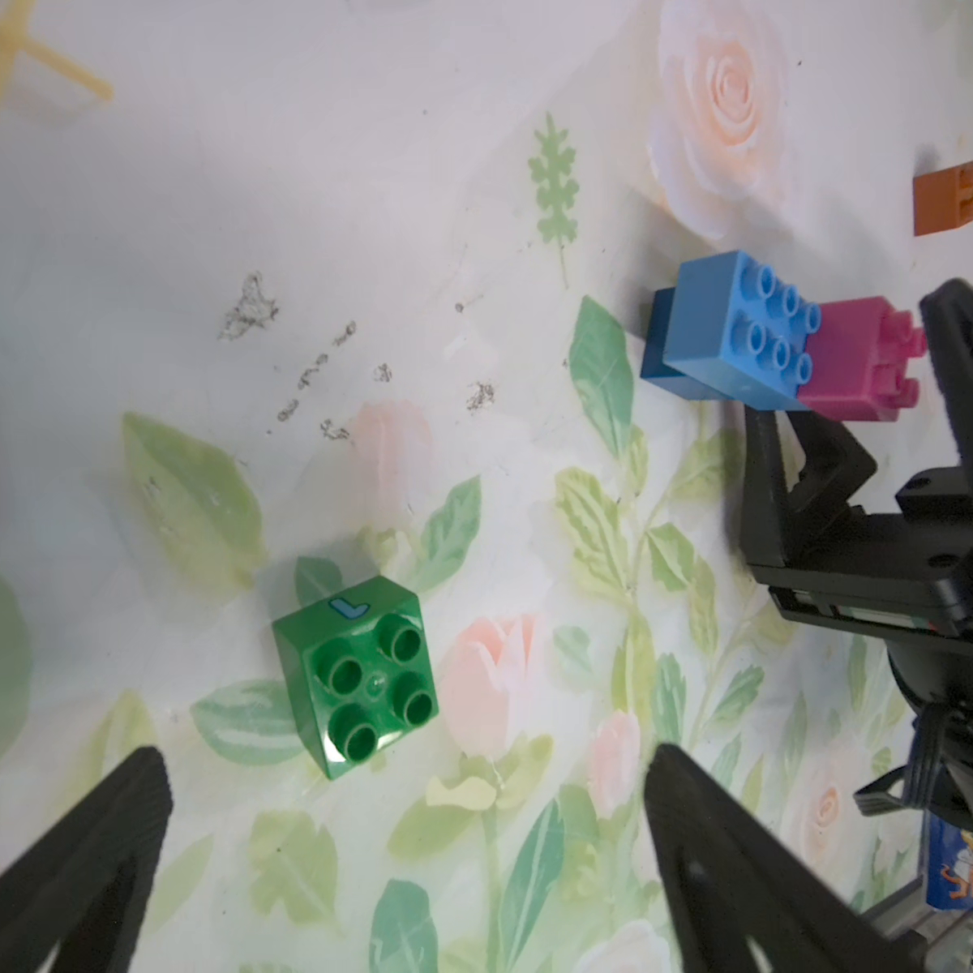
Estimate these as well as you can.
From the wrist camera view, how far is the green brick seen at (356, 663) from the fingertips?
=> around 32 mm
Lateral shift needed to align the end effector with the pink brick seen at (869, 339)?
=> right 150 mm
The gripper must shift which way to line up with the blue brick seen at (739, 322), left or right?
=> right
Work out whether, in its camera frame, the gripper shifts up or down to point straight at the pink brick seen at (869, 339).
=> up
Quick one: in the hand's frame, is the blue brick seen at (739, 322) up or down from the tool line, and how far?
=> up 50 mm
